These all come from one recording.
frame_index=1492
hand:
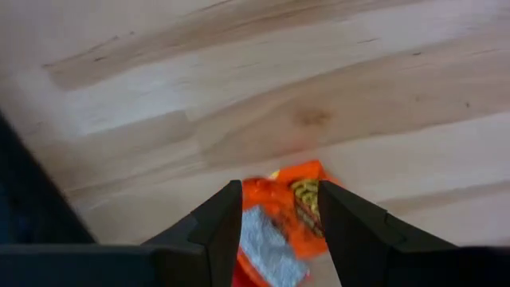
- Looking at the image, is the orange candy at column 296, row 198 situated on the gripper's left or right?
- Right.
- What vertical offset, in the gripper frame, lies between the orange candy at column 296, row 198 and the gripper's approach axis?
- 0.022 m down.
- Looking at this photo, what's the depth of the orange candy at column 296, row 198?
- 0.145 m.
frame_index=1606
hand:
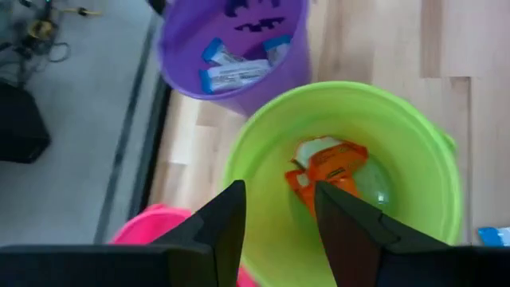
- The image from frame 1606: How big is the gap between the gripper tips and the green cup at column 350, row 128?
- 0.144 m.
